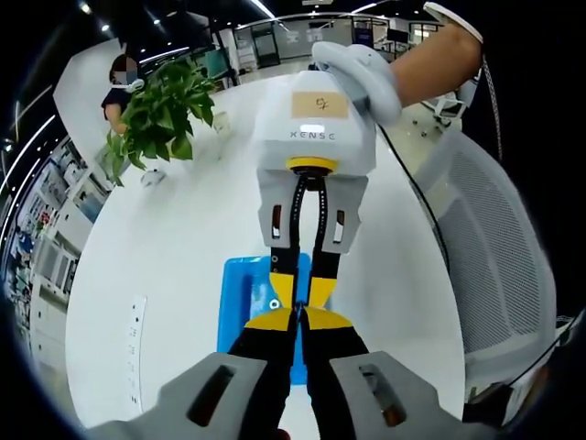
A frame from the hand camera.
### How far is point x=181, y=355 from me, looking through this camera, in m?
0.221

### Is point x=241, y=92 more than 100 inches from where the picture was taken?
no

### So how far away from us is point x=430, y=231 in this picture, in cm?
29.4

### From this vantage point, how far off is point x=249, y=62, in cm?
400.3

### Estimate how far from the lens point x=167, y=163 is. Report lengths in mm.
506

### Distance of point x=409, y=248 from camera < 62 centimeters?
yes

